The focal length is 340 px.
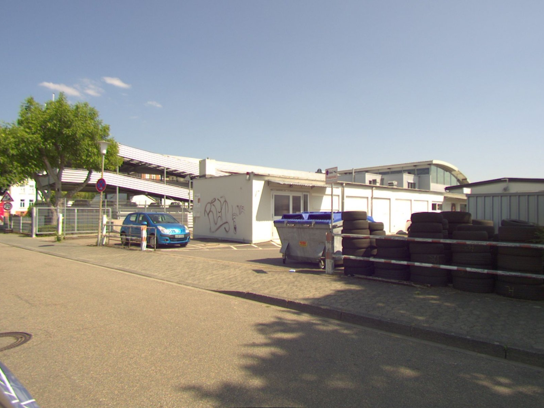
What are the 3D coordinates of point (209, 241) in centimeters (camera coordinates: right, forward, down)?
(-323, 1765, 188)

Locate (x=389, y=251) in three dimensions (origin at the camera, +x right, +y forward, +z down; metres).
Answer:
(2.41, 6.97, 0.95)

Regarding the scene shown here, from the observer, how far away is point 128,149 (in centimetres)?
3480

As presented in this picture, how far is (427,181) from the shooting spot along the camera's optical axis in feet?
193

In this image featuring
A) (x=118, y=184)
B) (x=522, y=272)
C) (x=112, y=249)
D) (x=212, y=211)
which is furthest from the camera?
(x=118, y=184)

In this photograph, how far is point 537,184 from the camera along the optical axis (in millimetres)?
36391

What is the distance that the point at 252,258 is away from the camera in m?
10.9

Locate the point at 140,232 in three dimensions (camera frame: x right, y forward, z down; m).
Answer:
(-4.95, 12.72, 1.05)

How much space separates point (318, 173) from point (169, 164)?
36547 mm

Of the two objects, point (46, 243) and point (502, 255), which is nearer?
point (502, 255)

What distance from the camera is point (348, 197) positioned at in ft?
67.5

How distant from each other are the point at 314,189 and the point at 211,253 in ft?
26.1

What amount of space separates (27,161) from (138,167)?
45.4 feet

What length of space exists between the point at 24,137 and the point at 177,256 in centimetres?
1919

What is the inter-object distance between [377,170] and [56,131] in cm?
5560

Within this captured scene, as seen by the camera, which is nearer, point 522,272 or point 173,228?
point 522,272

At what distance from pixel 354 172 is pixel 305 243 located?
62.7 metres

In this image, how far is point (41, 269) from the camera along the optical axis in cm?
919

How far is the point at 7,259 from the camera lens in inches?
457

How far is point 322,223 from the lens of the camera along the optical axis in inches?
328

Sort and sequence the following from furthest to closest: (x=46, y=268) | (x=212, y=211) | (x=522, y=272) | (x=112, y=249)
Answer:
(x=212, y=211)
(x=112, y=249)
(x=46, y=268)
(x=522, y=272)

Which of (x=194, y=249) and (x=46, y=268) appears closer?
(x=46, y=268)

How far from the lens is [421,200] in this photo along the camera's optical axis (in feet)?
86.3
